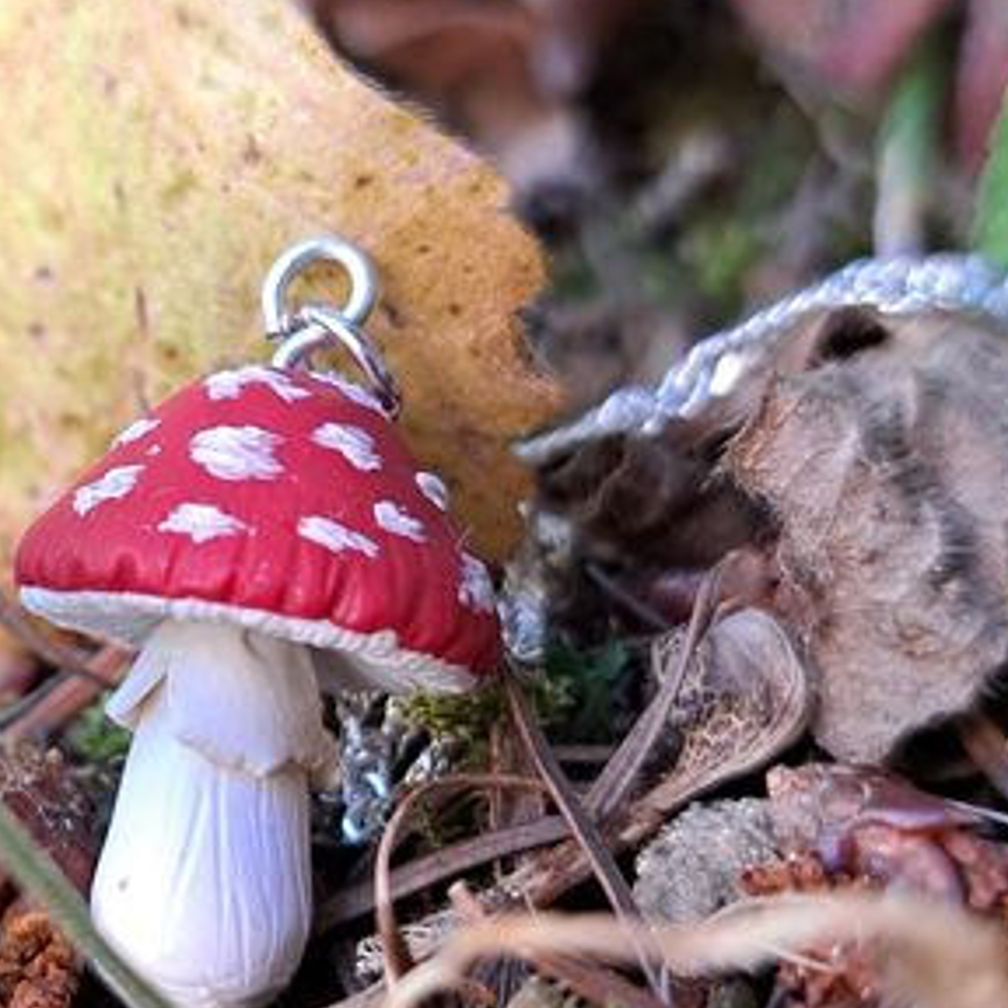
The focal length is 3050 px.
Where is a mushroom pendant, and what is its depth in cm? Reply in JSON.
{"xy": [253, 631], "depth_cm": 12.5}
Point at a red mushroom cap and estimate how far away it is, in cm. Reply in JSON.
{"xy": [271, 533], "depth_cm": 11.7}
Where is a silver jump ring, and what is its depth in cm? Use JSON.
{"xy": [341, 337], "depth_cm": 13.3}
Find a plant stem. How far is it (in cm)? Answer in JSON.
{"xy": [8, 838], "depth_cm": 10.7}
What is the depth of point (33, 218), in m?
0.14
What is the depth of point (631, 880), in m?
0.13
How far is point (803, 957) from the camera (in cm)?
11.4
